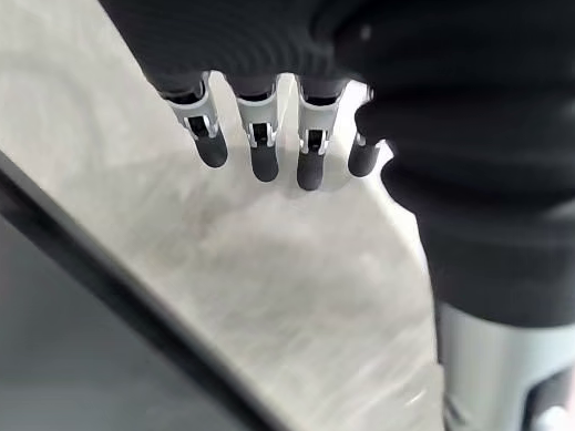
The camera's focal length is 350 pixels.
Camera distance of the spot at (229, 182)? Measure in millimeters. 224 mm
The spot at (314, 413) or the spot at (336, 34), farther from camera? The spot at (314, 413)
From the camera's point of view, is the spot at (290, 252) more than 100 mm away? Yes
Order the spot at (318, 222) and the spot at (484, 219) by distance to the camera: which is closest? The spot at (484, 219)
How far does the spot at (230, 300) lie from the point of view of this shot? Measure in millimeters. 265 mm
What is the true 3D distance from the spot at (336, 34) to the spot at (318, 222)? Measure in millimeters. 170 mm
